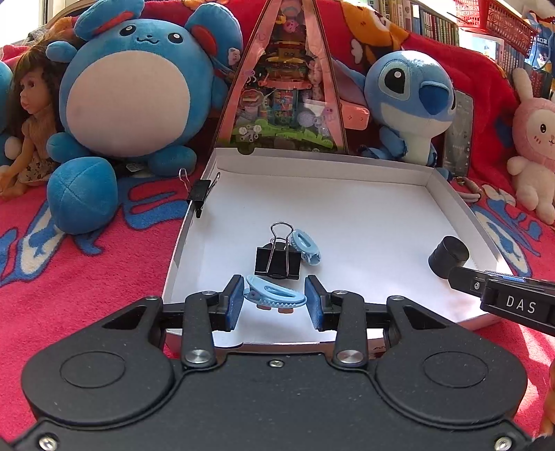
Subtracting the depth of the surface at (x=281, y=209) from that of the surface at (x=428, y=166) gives 6.2 cm.
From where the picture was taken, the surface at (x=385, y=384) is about 4.6 cm away.
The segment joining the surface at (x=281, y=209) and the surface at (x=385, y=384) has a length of 22.2 cm.
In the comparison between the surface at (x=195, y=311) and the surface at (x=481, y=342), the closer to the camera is the surface at (x=481, y=342).
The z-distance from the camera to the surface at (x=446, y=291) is 19.7 cm.
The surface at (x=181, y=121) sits 26.5 cm from the camera.
